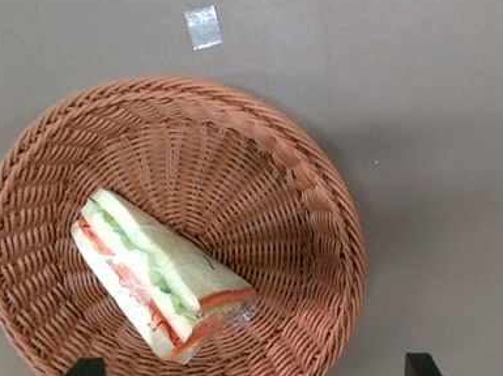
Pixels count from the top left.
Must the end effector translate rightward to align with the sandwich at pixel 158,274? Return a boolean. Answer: False
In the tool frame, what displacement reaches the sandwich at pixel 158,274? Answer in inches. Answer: Left 3.0 inches, down 1.7 inches, forward 6.9 inches.
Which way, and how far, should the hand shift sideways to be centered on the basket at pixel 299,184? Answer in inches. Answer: Right 0.8 inches.
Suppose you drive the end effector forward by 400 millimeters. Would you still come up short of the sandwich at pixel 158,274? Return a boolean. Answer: False
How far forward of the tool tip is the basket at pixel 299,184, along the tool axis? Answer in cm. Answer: About 24.5 centimeters.
